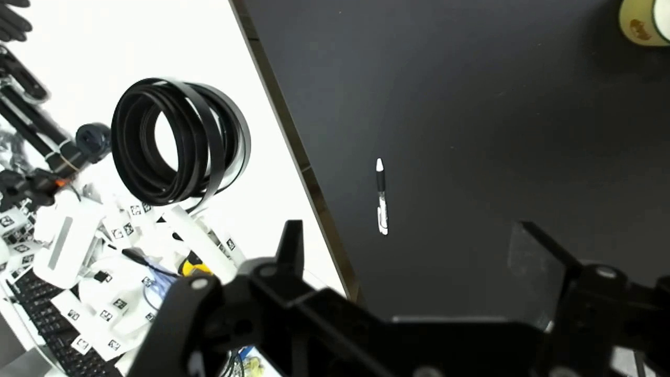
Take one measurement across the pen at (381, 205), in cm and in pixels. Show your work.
True size ≈ 13.1 cm
Edges: (380, 158), (383, 234)
Size in pixels = √((383 − 380)² + (234 − 158)²) = 76 px
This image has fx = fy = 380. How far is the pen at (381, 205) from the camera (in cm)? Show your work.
Distance from the camera = focal length × true size / size in pixels = 380 × 13.1 / 76 = 65.5 cm
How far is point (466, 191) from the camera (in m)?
0.607
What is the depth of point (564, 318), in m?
0.088
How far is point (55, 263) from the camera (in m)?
0.726
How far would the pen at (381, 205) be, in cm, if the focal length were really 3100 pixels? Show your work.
Distance from the camera = focal length × true size / size in pixels = 3100 × 13.1 / 76 = 534.3 cm
